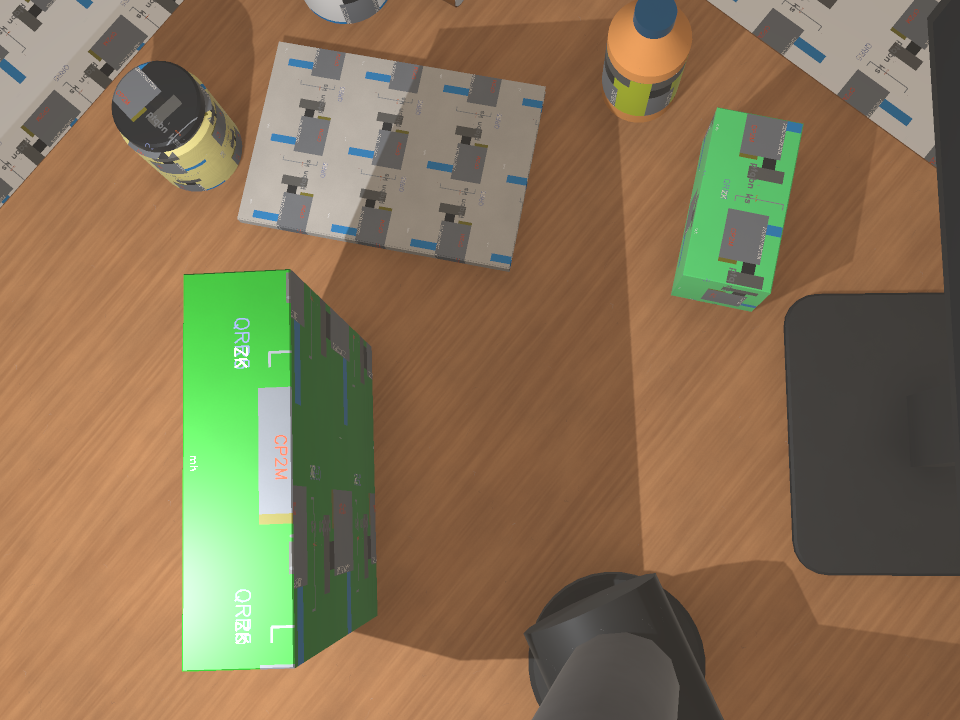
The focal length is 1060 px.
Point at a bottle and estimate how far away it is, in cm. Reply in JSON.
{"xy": [645, 59], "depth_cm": 77.9}
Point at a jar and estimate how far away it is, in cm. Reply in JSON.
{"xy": [176, 126], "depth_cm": 79.0}
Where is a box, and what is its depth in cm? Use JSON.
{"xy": [273, 473], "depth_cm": 57.2}
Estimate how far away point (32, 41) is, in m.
1.790
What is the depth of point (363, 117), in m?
0.885
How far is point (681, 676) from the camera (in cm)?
69.3
